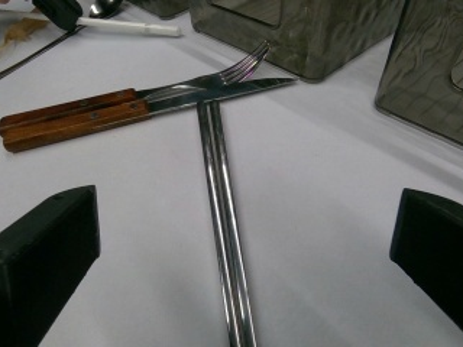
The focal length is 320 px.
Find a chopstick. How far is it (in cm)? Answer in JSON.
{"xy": [235, 291], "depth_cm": 13.3}
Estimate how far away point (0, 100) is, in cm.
25.9
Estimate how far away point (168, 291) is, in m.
0.136
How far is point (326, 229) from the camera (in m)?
0.148
